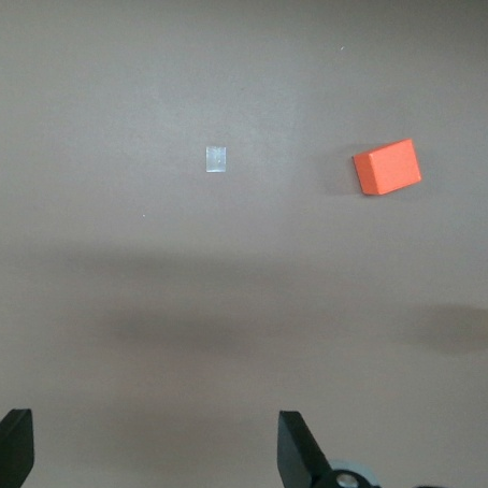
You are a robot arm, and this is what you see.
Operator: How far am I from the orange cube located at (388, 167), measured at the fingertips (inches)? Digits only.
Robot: 16.5
